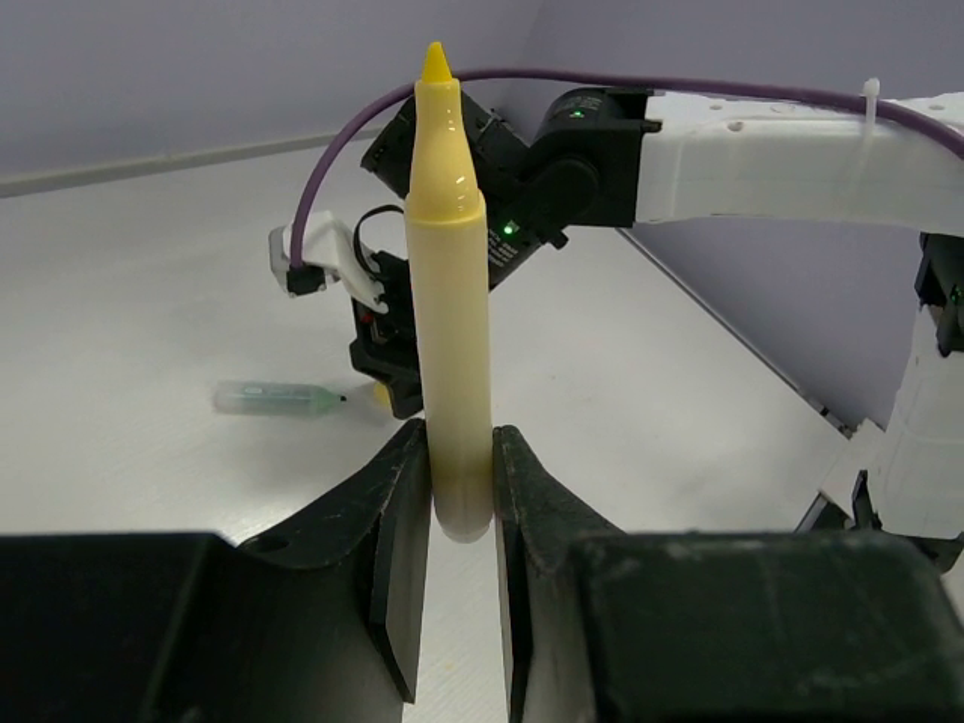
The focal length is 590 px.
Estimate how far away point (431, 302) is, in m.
0.110
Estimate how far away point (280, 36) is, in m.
0.640
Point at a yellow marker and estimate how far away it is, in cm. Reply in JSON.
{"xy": [446, 234], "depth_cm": 10.1}
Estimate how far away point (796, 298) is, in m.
0.792
